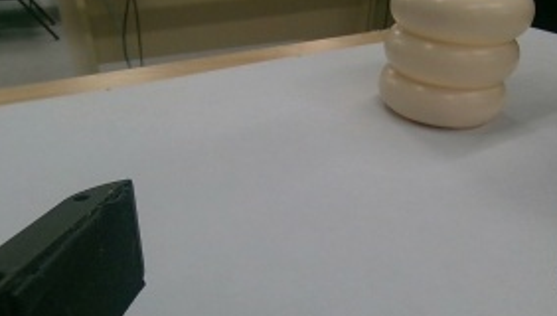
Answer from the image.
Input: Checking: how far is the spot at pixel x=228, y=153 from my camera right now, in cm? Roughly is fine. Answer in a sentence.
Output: The spot at pixel x=228, y=153 is at a depth of 29 centimetres.
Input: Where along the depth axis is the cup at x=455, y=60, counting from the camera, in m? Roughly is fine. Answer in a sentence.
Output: In camera coordinates, the cup at x=455, y=60 has a depth of 0.30 metres.
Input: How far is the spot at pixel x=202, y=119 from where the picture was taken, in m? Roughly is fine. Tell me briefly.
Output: The depth of the spot at pixel x=202, y=119 is 0.34 metres.
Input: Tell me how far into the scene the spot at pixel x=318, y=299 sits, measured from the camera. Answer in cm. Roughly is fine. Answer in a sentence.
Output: The estimated depth of the spot at pixel x=318, y=299 from the camera is 18 centimetres.
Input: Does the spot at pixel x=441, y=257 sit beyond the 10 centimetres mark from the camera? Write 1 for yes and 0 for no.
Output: 1
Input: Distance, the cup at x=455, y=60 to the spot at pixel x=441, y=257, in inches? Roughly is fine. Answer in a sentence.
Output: Measured point to point, the cup at x=455, y=60 and the spot at pixel x=441, y=257 are 6 inches apart.
